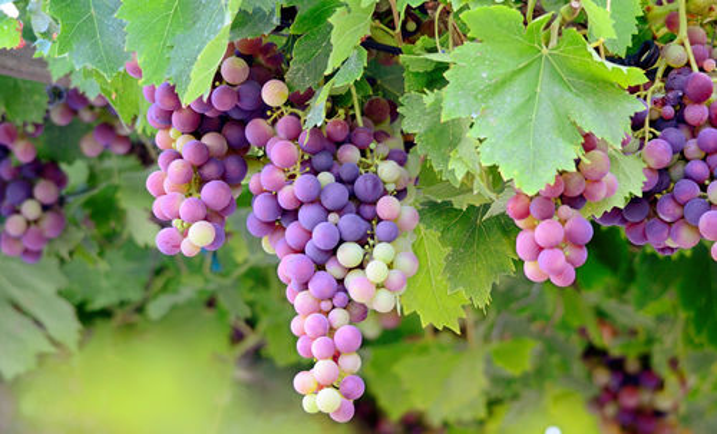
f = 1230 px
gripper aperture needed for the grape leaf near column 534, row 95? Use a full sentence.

The span of the grape leaf near column 534, row 95 from edge to edge is 0.111m.

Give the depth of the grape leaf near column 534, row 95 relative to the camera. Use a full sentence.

From the lens, the grape leaf near column 534, row 95 is about 0.722m away.

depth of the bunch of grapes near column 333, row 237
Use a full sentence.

The estimated depth of the bunch of grapes near column 333, row 237 from the camera is 0.748m.

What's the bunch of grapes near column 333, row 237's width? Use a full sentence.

In reality, the bunch of grapes near column 333, row 237 is 0.098m wide.

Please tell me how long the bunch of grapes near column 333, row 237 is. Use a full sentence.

The actual length of the bunch of grapes near column 333, row 237 is close to 0.187m.

